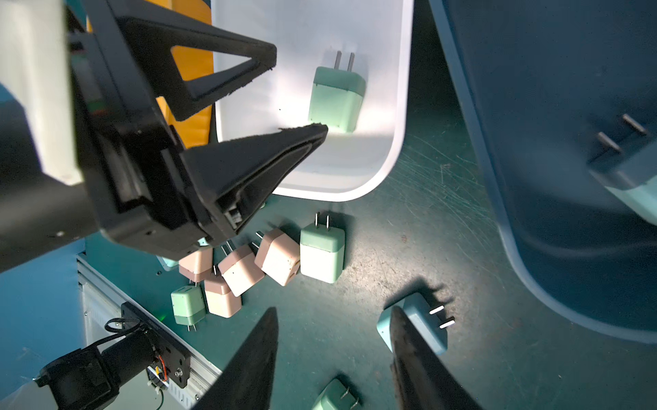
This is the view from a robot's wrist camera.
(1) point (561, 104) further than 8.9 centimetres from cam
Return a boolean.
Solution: True
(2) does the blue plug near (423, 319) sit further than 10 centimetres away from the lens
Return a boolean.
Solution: True
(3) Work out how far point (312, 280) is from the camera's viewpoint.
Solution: Around 26.3 centimetres.
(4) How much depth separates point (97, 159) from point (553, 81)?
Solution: Close to 8.1 centimetres.
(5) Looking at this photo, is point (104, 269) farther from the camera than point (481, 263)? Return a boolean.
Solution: True
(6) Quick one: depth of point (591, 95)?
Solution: Depth: 14.9 centimetres.
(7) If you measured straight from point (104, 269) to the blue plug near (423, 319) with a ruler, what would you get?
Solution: Straight line: 63.4 centimetres.
